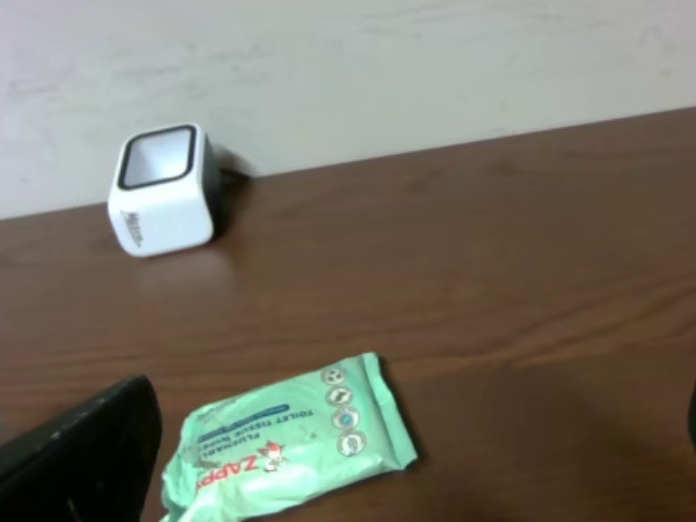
**Question:** how far ahead of the gripper tips is the scanner along its axis
Answer in inches. No need to be exact. Reply in plain English.
**Answer:** Around 14 inches forward.

**Question:** Point the gripper at the wipes pack: going by the camera picture, up or down? Reply in plain English.
**Answer:** Shift down.

**Question:** how far left or right do the fingers have to go to be in line with the scanner
Answer in inches. No need to be exact. Reply in plain English.
**Answer:** 9 inches left or so.

**Question:** how much do we shift the wrist sideways to center the fingers on the wipes pack
Answer in inches. No need to be exact. Reply in plain English.
**Answer:** About 3 inches left, I think.

**Question:** Is the gripper going to be short of the wipes pack even after moving 11 inches in the direction it points? Reply YES or NO.
**Answer:** NO

